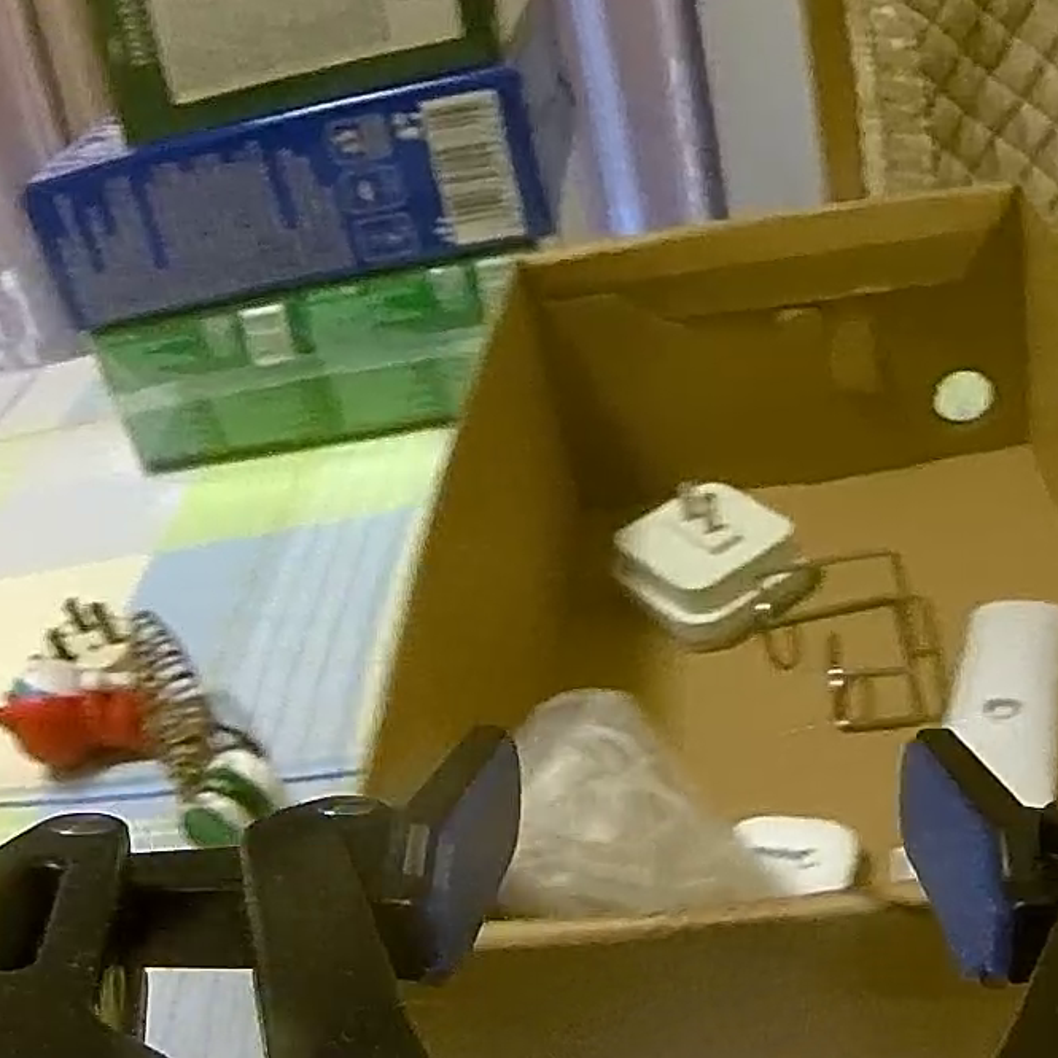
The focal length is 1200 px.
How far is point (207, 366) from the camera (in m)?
0.607
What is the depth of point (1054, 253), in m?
0.432
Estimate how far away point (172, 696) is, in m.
0.416
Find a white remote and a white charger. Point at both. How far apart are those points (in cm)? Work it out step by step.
White remote: at (1009, 699), depth ≈ 38.0 cm
White charger: at (707, 560), depth ≈ 45.6 cm
Offset across the image ≈ 10.8 cm
Depth offset = 45.6 − 38.0 = 7.6 cm
Distance = √(offset across the image² + depth offset²) = √(10.8² + 7.6²) = 13.2 cm
